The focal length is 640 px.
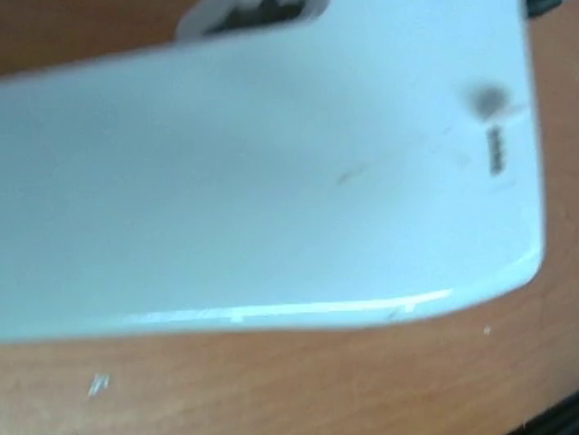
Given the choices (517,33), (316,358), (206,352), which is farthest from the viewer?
(316,358)

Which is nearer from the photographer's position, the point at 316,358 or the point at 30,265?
the point at 30,265

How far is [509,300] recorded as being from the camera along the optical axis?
0.406 meters

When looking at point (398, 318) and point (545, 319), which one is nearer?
point (398, 318)

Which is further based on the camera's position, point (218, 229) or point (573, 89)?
point (573, 89)

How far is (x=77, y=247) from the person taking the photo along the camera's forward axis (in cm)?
12.3

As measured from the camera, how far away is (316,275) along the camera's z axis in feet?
0.473

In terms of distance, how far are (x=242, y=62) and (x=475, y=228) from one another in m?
0.075

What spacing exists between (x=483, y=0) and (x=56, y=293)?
12.8 centimetres

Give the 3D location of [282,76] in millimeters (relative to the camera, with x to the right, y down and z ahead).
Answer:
(-1, -31, 142)

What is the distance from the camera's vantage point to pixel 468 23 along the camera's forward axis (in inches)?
6.55

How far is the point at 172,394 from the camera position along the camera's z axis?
22.2cm

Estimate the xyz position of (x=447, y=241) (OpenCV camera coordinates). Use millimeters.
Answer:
(41, 6, 164)

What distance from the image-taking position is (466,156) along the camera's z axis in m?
0.166

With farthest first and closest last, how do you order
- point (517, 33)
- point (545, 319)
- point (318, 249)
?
1. point (545, 319)
2. point (517, 33)
3. point (318, 249)

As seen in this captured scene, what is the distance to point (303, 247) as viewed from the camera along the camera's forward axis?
143 mm

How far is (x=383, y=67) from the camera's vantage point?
15.3cm

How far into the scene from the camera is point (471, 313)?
37.1 centimetres

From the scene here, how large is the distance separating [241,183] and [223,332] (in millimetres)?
110

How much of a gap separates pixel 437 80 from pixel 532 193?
0.154 feet

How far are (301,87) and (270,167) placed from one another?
2.0cm

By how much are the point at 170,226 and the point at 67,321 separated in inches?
1.01

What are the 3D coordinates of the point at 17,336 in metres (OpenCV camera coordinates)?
(-0.048, 0.021, 0.119)
